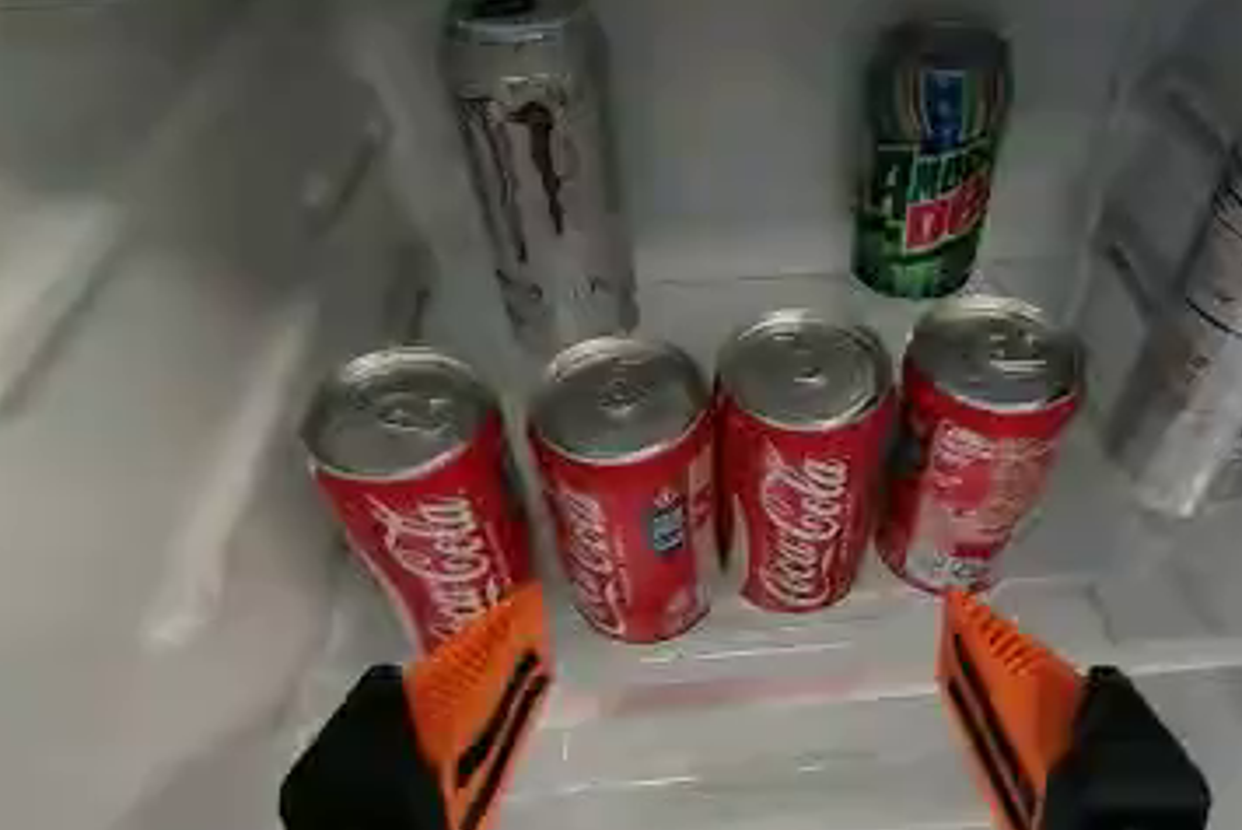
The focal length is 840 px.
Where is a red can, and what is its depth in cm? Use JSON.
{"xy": [404, 429], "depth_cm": 24.3}
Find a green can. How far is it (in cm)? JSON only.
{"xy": [939, 78], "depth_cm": 35.8}
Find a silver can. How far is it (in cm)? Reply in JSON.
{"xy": [519, 43], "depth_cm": 30.4}
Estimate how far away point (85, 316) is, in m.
0.203
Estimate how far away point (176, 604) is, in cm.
22.8
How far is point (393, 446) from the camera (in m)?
0.238
